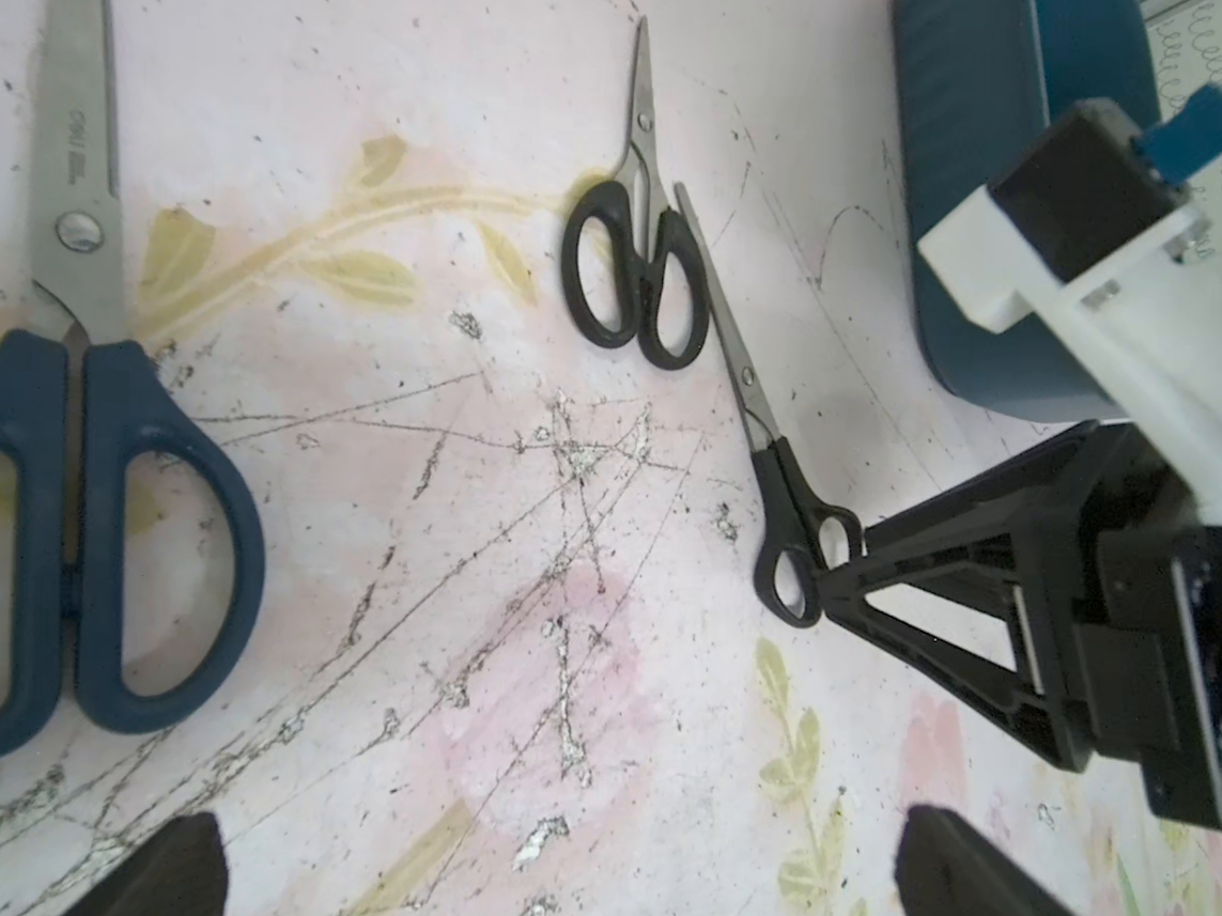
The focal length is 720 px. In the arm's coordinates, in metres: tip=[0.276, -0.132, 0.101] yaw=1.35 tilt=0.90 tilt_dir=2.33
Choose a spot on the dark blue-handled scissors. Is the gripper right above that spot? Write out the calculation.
Dark blue-handled scissors: pixel (8, 413)
Where the gripper would land: (348, 766)
Offset right in the image ≈ -0.069 m
Offset up in the image ≈ 0.062 m
Image right, in the arm's axes = (cos(yaw), sin(yaw)) = (cos(1.35), sin(1.35)) = (0.219, 0.976)
Image up, in the arm's axes = (-sin(yaw), cos(yaw)) = (-0.976, 0.219)
Move = offset right × image right + offset up × image up = -0.069 × (0.219, 0.976) + 0.062 × (-0.976, 0.219) = (-0.076, -0.054) m
Goal = tip + move = (0.276, -0.132) + (-0.076, -0.054) = (0.200, -0.186) m
Distance to move = √((-0.076)² + (-0.054)²) = 0.093 m
Lined up (within 0.02 m)? 0.093 ≥ 0.02, so no
